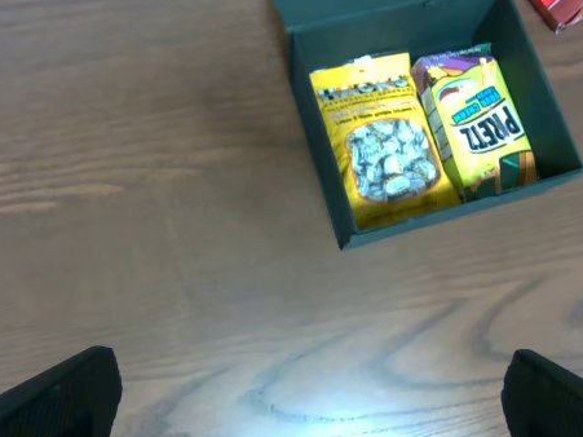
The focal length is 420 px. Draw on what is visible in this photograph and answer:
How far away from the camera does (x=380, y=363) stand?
0.372 meters

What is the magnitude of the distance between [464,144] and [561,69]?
0.160 metres

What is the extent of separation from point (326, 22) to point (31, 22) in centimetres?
31.3

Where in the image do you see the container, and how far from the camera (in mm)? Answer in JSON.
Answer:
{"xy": [450, 213], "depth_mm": 347}

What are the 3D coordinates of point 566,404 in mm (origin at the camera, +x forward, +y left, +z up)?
(70, -48, -32)

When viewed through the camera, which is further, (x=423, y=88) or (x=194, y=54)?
(x=194, y=54)

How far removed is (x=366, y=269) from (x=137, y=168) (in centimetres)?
23.8

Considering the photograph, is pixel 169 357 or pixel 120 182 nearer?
pixel 169 357

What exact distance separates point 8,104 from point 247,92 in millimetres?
237

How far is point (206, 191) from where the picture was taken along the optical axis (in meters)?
0.404

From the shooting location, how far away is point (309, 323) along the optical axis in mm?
380

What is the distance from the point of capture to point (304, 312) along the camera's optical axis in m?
0.382

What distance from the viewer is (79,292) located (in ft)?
1.274

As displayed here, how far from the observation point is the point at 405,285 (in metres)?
0.385

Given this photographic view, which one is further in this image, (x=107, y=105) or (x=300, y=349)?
(x=107, y=105)

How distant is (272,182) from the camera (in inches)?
15.94

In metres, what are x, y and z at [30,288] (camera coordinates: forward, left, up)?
(0.389, 0.238, -0.064)

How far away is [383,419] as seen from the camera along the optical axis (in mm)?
362
